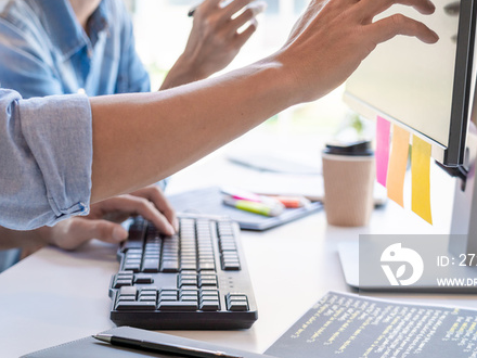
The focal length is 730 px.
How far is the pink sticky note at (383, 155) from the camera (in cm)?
95.4
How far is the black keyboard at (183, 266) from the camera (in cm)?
77.9
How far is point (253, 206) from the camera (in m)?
1.175
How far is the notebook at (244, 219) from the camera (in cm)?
119.6
